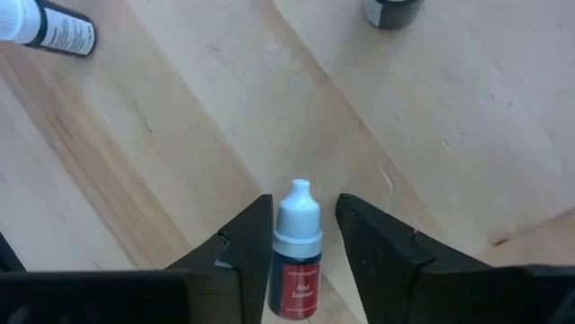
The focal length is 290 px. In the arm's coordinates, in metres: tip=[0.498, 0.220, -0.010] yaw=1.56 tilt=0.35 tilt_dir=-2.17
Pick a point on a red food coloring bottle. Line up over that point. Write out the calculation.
Red food coloring bottle: at (295, 269)
Going straight down, the gripper lands at: (313, 211)
Error right in the picture ≈ -0.001 m
Error up in the picture ≈ -0.011 m
Picture right, in the arm's axes = (cos(yaw), sin(yaw)) = (cos(1.56), sin(1.56)) = (0.011, 1.000)
Picture up, in the arm's axes = (-sin(yaw), cos(yaw)) = (-1.000, 0.011)
Move = error right × picture right + error up × picture up = -0.001 × (0.011, 1.000) + (-0.011) × (-1.000, 0.011) = (0.011, -0.001) m
New position = tip + move = (0.498, 0.220) + (0.011, -0.001) = (0.509, 0.219) m
Distance to move = √(0.011² + (-0.001)²) = 0.011 m
Lined up to begin with (within 0.02 m)? 0.011 < 0.02, so yes
